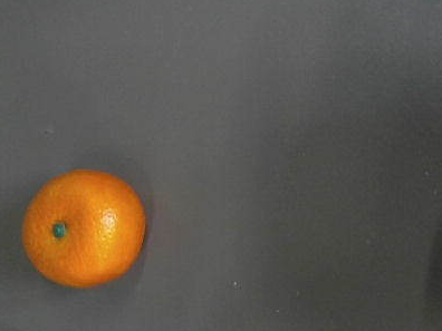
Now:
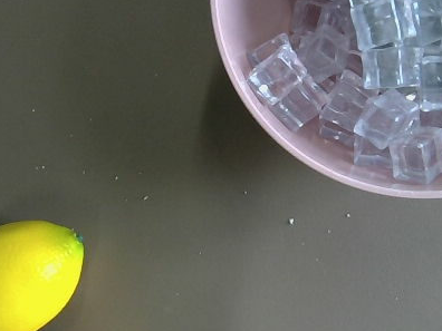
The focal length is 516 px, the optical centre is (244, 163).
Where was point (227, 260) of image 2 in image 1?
out of view
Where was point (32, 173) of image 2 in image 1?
out of view
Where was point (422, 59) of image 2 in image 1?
out of view
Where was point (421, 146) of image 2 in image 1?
out of view
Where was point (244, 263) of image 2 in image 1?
out of view
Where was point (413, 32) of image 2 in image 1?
out of view
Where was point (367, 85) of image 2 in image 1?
out of view
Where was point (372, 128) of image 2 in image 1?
out of view
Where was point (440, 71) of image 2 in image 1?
out of view
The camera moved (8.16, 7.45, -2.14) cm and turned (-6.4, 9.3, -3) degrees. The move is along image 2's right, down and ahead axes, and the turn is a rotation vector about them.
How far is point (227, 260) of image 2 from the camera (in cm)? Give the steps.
Match in image 1: out of view, so can't triangulate
Depth ~ 34.4 cm
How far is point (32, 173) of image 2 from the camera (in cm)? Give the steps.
Match in image 1: out of view, so can't triangulate
Depth ~ 35.3 cm
